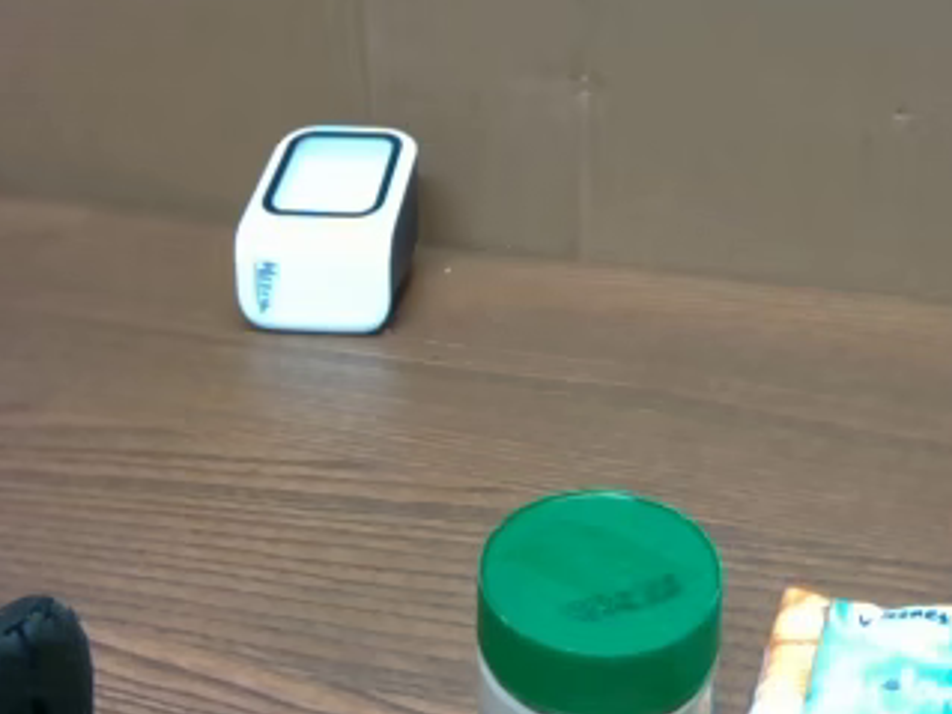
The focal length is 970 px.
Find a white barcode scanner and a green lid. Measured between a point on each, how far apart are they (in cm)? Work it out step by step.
White barcode scanner: pixel (323, 234), depth ≈ 53.8 cm
Green lid: pixel (604, 584), depth ≈ 25.4 cm
Difference in the image plane ≈ 17.9 cm
Depth difference = 53.8 − 25.4 = 28.4 cm
Straight-line distance = √(difference in the image plane² + depth difference²) = √(17.9² + 28.4²) = 33.6 cm
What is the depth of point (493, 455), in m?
0.45
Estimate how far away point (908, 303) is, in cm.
59.7
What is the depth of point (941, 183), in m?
0.57
